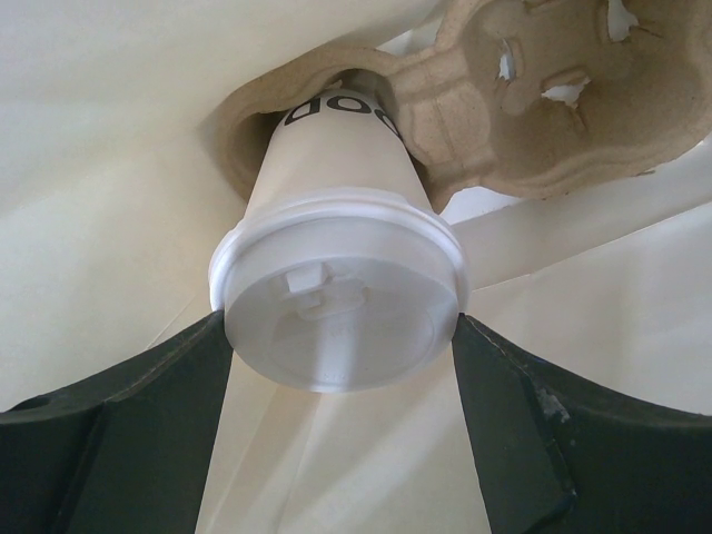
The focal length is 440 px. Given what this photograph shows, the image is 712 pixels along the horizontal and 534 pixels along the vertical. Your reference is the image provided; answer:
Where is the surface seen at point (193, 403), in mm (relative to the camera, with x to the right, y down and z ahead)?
(-39, 33, 110)

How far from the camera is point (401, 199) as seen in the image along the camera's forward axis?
5.00 inches

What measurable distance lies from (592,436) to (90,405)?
0.079m

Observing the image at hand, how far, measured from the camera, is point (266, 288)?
12.4cm

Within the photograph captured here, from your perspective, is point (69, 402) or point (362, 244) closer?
point (69, 402)

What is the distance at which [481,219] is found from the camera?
252 mm

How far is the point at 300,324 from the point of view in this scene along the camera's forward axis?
0.444 feet

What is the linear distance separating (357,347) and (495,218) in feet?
0.477

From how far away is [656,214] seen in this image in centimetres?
22.8

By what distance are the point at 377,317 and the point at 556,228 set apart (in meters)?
0.159

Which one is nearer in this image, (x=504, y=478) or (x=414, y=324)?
(x=504, y=478)

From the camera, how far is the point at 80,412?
0.216 ft

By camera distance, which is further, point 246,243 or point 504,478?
point 246,243

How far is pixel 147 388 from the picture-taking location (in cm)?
8.5

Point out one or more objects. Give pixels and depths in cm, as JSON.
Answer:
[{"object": "takeout coffee", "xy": [339, 294], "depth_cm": 12.7}, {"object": "pulp cup carrier", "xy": [534, 100], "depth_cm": 21.5}]

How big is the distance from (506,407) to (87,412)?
0.084m

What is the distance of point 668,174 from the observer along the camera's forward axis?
0.717 ft

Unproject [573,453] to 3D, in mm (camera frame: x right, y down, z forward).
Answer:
(37, 30, 70)
